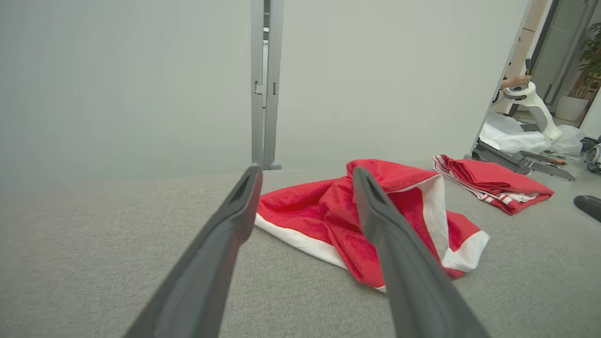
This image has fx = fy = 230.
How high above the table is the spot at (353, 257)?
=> 22 mm
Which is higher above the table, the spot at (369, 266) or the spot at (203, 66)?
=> the spot at (203, 66)
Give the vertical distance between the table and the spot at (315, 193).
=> 37 mm
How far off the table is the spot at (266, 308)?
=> 0 mm
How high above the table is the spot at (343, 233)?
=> 27 mm
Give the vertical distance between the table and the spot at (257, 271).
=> 0 mm
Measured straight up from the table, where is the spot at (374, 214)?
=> 164 mm
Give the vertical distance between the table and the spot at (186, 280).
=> 160 mm
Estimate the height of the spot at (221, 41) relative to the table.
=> 229 mm
